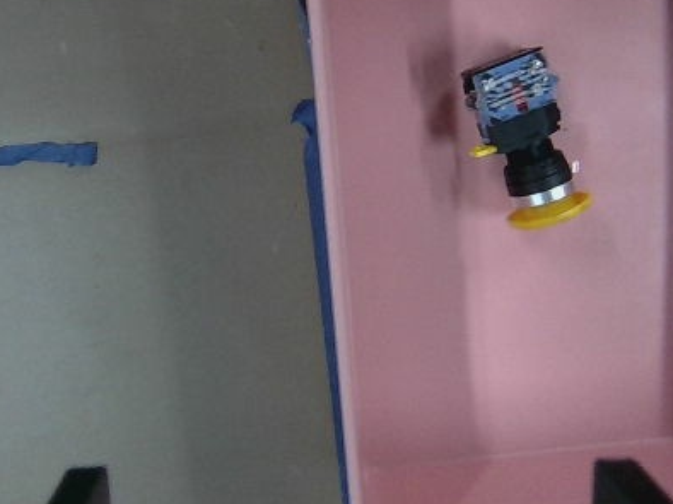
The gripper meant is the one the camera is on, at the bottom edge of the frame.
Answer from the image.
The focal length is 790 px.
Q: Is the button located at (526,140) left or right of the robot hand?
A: Right.
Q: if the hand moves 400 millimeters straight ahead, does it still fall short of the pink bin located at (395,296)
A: No.
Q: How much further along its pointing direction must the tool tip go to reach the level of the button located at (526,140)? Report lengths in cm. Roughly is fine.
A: 20 centimeters.
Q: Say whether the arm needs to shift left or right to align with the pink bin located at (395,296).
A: Right.
